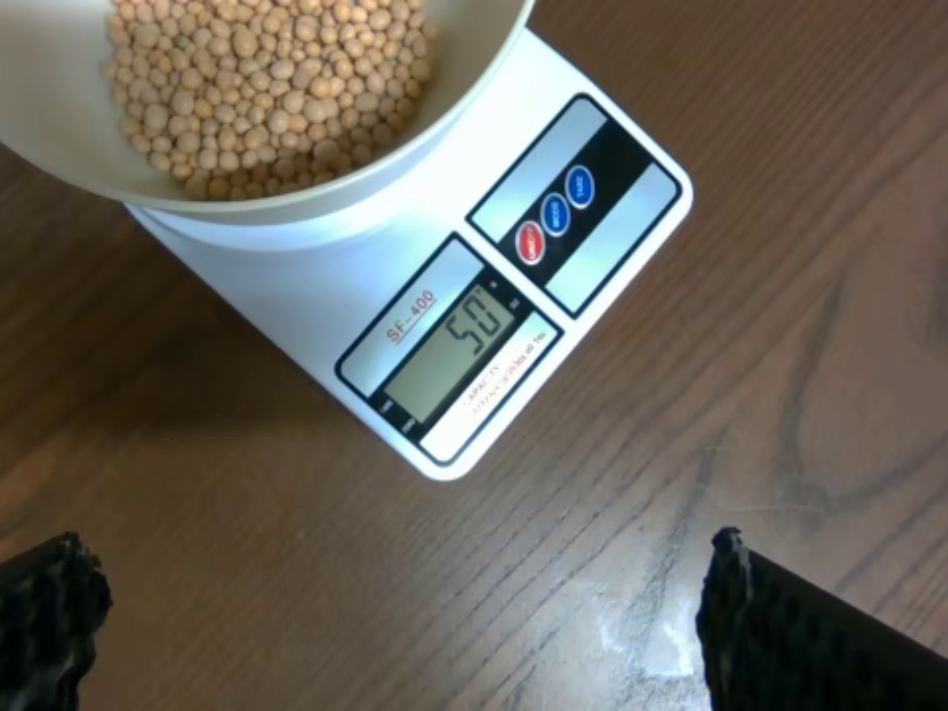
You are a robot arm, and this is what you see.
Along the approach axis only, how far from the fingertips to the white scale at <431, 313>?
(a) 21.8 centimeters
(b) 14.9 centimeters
b
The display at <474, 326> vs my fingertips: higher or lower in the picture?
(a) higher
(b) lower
a
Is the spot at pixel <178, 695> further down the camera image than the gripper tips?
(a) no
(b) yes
b
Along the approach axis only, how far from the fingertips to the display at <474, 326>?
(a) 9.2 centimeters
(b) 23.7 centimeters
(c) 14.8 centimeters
c
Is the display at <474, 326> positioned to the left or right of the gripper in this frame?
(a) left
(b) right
b
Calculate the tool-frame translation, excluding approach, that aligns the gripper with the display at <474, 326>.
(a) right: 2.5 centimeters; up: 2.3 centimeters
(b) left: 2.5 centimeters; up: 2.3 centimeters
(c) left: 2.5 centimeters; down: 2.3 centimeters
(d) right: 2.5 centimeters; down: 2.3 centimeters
d
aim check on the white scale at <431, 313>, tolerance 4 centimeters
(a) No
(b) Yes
b
